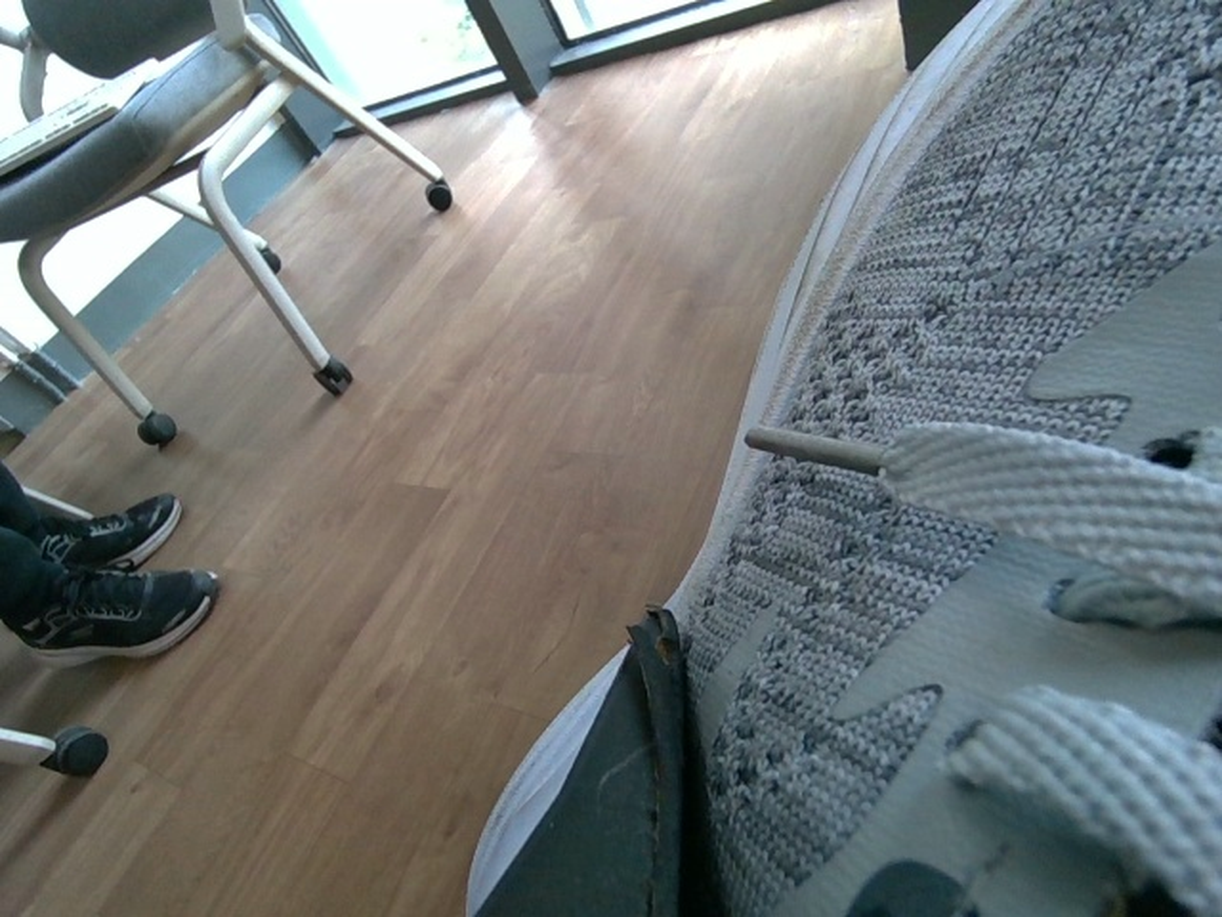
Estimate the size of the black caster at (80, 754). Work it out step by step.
Physical size ≈ 5.6 cm
Edges: (56, 743), (101, 764)
Size in pixels = √((101 − 56)² + (764 − 743)²) = 50 px
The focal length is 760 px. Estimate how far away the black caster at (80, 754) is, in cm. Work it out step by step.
Distance = focal length × physical size ÷ size in pixels = 760 × 5.6 ÷ 50 = 85.1 cm
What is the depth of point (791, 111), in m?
1.27
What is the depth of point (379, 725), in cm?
75.8
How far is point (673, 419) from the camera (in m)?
0.87
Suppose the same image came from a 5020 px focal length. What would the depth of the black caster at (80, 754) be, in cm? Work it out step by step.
Distance = focal length × physical size ÷ size in pixels = 5020 × 5.6 ÷ 50 = 562.2 cm
